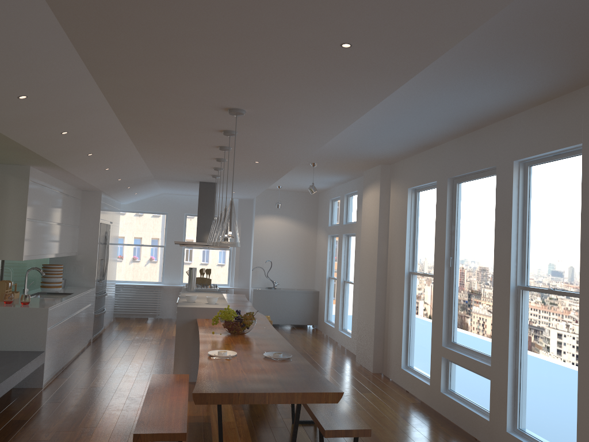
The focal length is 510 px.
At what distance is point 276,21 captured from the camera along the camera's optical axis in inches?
86.9

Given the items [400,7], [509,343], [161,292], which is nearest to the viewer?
[400,7]

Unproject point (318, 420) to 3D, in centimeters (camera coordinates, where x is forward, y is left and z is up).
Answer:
(347, -17, -136)

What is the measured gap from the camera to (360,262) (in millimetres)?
7298

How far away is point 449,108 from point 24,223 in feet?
14.1

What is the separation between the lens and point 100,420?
4.36 m

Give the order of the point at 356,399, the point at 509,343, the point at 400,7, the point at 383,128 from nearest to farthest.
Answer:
the point at 400,7 → the point at 509,343 → the point at 383,128 → the point at 356,399

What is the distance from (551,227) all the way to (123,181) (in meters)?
5.63

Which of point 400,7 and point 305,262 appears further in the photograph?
point 305,262

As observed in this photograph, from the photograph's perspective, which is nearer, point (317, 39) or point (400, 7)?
point (400, 7)

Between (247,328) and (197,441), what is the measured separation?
1.11 meters

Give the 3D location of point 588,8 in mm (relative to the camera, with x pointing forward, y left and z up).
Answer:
(2333, -1346, 970)

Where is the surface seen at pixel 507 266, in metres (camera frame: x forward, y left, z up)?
(4.09, -1.70, -0.37)

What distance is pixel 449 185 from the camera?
5.15 meters

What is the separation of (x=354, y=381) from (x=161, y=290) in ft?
17.9

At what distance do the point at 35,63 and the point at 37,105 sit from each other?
70 centimetres

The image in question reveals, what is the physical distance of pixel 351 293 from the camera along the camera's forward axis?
8.30 m

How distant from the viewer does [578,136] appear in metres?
3.40

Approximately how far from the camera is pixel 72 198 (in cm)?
722

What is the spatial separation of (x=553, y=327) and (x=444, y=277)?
1.51m

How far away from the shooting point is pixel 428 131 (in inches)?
189

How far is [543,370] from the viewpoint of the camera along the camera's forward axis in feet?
12.2

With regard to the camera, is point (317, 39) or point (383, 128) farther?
point (383, 128)
